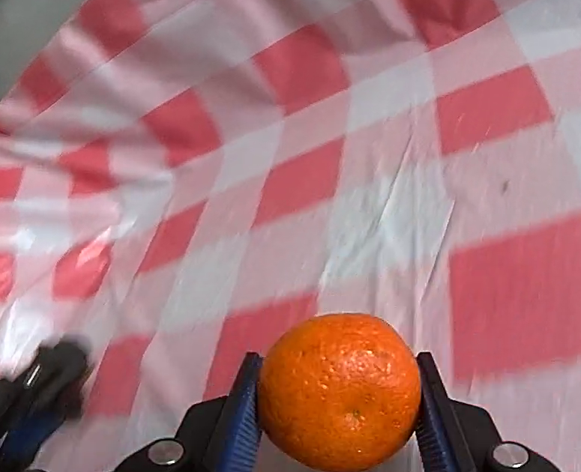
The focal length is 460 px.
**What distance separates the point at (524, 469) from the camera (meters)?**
0.063 m.

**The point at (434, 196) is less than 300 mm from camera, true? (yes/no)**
Yes.

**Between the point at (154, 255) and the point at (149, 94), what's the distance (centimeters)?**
13.0 cm.

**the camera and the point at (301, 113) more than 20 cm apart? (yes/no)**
Yes.

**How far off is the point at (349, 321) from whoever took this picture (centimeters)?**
10.9 cm.

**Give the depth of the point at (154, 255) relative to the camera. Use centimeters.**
31.6 cm.

